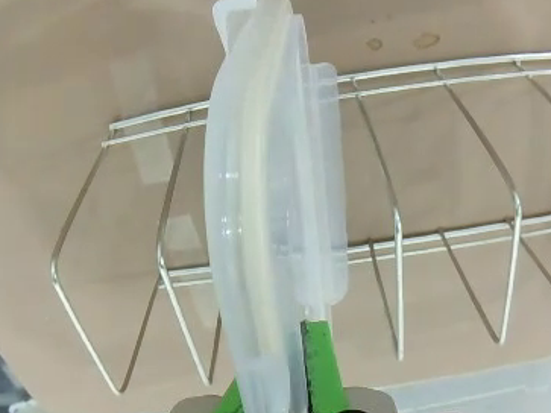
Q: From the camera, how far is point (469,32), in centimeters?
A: Around 22.2 centimeters.
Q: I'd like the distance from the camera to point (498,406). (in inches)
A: Around 55.3 inches.
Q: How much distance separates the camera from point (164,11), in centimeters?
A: Around 22.3 centimeters.
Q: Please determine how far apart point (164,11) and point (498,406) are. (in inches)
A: Around 59.4 inches.
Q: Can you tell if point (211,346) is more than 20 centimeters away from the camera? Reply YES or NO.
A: YES.
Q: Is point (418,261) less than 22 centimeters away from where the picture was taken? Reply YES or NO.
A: NO.
